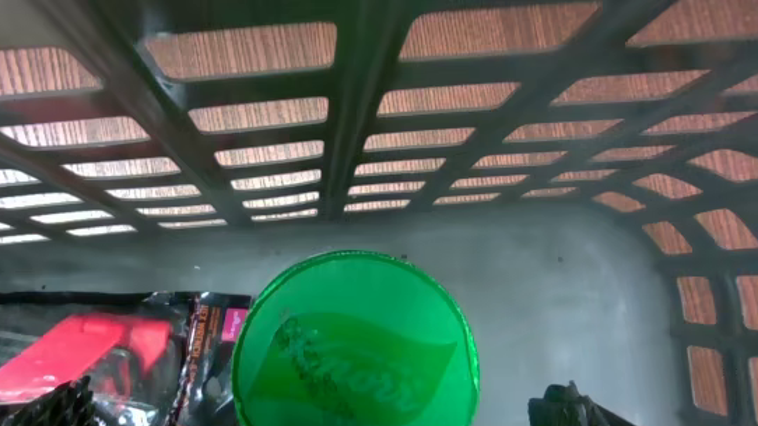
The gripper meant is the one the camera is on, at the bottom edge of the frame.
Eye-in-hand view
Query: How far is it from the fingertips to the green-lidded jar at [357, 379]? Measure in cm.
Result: 2.6 centimetres
